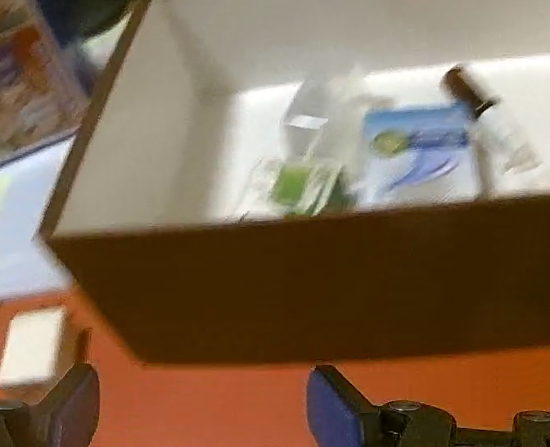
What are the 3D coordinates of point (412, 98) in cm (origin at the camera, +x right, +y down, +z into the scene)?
(10.2, -9.1, 43.8)

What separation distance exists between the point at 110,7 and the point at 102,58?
0.076m

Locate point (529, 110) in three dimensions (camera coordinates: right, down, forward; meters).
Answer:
(0.181, -0.079, 0.405)

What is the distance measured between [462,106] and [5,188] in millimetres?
372

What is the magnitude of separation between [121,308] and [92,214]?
0.050 meters

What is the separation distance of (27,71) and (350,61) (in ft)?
0.835

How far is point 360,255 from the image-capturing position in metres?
0.243

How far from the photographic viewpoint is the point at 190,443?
1.011 ft

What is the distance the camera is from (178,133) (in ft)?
1.430

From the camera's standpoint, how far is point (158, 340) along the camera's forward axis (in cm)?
31.9

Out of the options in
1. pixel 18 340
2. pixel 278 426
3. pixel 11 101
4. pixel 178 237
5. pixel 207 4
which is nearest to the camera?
pixel 178 237

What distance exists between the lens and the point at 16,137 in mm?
493

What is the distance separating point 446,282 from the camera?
255 millimetres

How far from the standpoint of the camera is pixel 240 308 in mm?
285

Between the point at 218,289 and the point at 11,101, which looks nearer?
the point at 218,289

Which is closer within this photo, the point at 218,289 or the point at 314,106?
the point at 218,289

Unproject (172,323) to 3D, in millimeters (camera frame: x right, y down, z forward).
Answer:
(-51, 50, 304)

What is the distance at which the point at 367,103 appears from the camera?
0.447 meters

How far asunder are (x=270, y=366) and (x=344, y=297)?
0.081 meters

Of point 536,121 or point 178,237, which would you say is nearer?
point 178,237

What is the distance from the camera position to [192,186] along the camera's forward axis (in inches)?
16.95

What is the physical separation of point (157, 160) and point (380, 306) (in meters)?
0.193

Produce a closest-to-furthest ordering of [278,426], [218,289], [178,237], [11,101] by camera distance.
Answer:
[178,237], [218,289], [278,426], [11,101]
